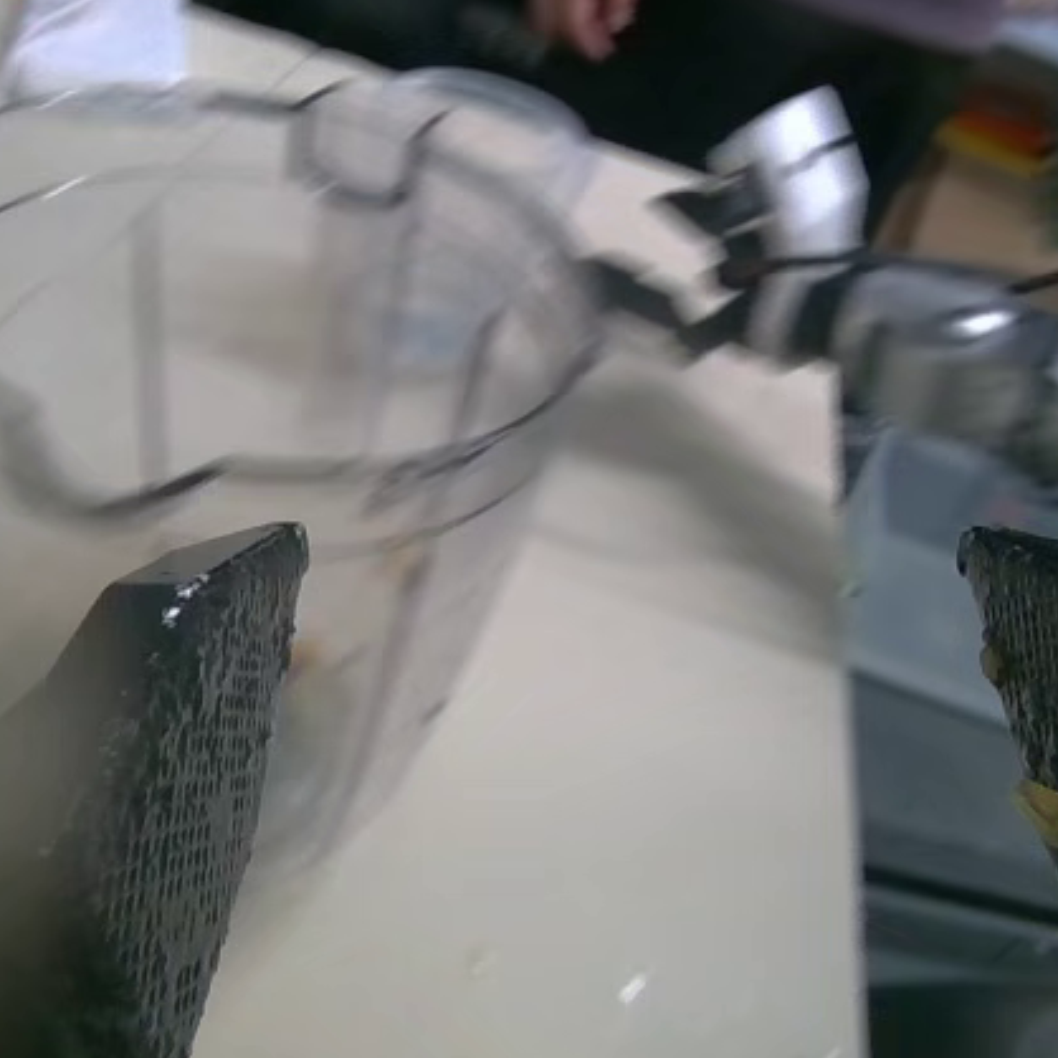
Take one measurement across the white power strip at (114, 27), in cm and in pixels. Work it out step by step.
Actual size ≈ 9.7 cm
Edge pixels: (18, 27), (186, 27)
Size in the image = 186 - 18 = 168 px
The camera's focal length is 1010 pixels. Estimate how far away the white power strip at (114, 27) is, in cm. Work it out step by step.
Distance from the camera = focal length × actual size / size in the image = 1010 × 9.7 / 168 = 58.3 cm
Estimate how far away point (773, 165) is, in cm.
38.8
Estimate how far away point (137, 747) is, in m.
0.061
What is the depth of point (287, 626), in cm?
9.9
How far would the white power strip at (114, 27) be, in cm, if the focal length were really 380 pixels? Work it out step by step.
Distance from the camera = focal length × actual size / size in the image = 380 × 9.7 / 168 = 21.9 cm
